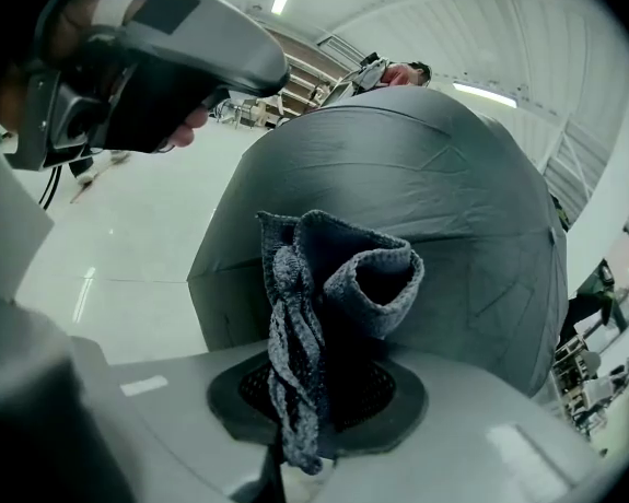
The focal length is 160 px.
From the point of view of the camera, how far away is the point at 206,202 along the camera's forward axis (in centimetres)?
73.5

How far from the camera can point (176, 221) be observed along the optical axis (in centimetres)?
58.5

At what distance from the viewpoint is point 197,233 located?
0.594 meters

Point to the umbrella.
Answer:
(458,207)

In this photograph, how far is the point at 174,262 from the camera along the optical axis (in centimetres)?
46.9

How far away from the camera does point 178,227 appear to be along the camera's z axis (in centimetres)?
56.9

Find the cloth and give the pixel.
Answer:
[325, 305]

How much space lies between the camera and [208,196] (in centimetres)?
77.7

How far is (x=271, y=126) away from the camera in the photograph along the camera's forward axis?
3.544m
